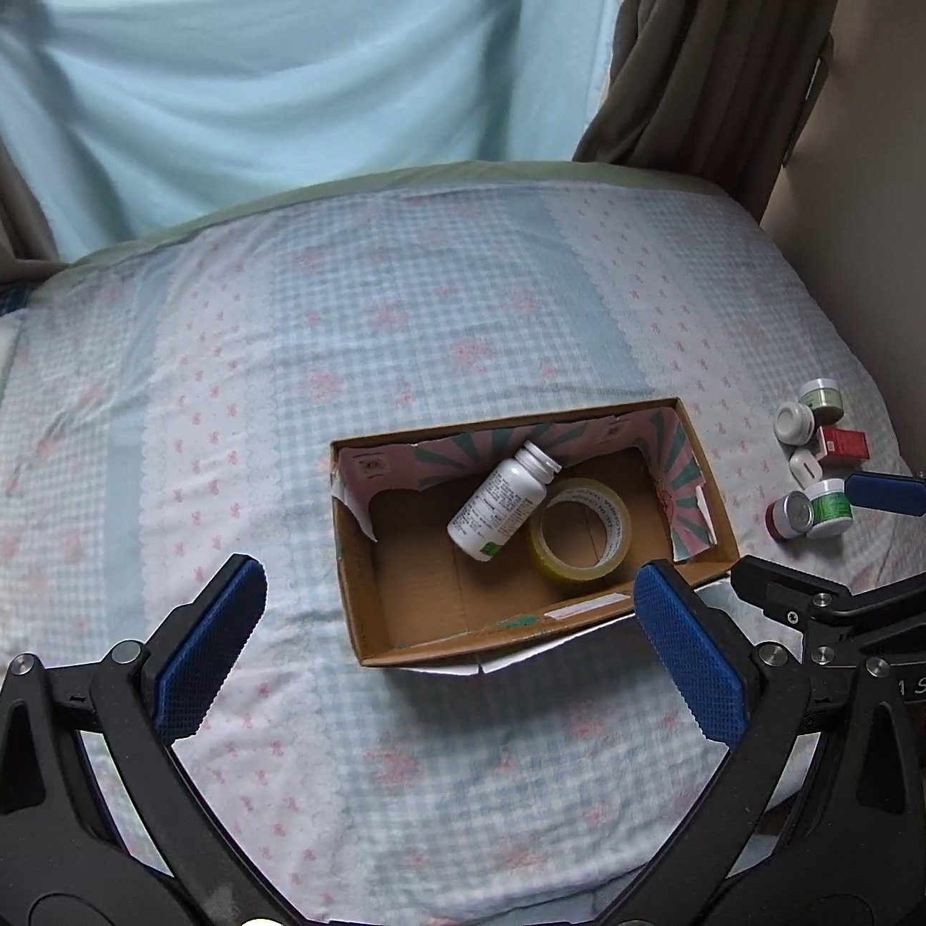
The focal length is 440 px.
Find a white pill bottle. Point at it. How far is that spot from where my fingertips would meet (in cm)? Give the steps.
Where the fingertips would meet: pixel (451, 551), depth ≈ 13.1 cm
White pill bottle: pixel (500, 508), depth ≈ 35.4 cm
Ahead = object depth - fingertip depth = 35.4 - 13.1 = 22.3 cm
Right of the fingertips ≈ 3.9 cm
Down from the fingertips ≈ 2.4 cm
Total distance = sqrt(ahead^2 + right^2 + down^2) = sqrt(22.3^2 + 3.9^2 + 2.4^2) = 22.8 cm
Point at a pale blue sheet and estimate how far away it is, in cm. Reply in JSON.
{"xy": [238, 92], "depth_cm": 58.0}
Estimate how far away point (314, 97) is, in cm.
64.6
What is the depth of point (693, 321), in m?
0.534
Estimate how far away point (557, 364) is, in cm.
48.9
